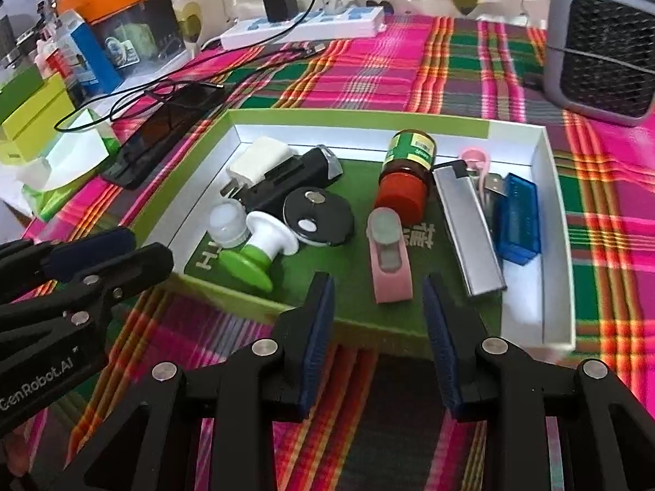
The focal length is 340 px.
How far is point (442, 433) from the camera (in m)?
0.119
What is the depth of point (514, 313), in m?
0.153
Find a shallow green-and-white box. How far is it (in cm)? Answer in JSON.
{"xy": [554, 186], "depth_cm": 16.8}
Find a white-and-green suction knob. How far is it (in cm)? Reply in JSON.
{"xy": [260, 249], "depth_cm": 16.5}
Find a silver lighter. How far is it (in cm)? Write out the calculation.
Pixel: (466, 229)
Edges: (449, 235), (487, 224)
Size in pixels = √((487 − 449)² + (235 − 224)²) = 40 px
Real size ≈ 2.1 cm
Depth = focal length × real size / size in pixels = 340 × 2.1 / 40 = 17.9 cm
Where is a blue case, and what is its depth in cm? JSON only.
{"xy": [516, 215], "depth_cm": 17.3}
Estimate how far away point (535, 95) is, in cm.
28.5
